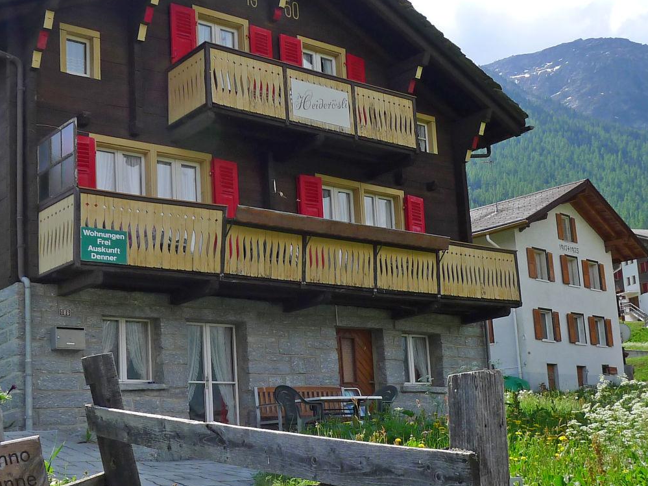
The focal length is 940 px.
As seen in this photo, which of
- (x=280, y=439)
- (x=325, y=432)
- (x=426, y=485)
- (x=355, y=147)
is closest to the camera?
(x=426, y=485)

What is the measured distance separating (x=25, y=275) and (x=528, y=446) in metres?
8.27

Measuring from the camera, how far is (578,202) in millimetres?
36125

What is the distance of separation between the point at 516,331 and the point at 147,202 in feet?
64.7

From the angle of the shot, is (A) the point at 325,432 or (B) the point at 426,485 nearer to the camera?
(B) the point at 426,485

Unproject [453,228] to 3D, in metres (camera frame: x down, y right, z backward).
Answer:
(-0.33, 2.93, -21.64)

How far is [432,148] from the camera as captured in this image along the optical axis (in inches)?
858

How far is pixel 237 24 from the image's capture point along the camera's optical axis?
734 inches

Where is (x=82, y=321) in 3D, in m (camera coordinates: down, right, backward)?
(1.25, -3.85, -14.72)

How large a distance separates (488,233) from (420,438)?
75.7 ft

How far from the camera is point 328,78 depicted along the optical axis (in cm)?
1785

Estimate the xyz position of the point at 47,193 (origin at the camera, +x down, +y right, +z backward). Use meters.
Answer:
(-0.81, -4.49, -15.02)

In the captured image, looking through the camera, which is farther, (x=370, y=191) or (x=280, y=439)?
(x=370, y=191)

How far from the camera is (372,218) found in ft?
65.4

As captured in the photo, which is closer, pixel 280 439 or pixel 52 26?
pixel 280 439

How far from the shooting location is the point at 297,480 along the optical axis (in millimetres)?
10020

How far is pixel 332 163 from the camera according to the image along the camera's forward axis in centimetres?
1924

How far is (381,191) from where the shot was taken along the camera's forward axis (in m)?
20.1

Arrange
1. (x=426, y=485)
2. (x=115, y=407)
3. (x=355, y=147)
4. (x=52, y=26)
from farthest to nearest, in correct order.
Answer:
(x=355, y=147) → (x=52, y=26) → (x=115, y=407) → (x=426, y=485)

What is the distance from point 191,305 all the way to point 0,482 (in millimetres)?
11597

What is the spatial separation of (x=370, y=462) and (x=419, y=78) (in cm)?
1835

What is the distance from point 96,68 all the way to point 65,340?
5.01 metres

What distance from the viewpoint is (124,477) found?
546cm
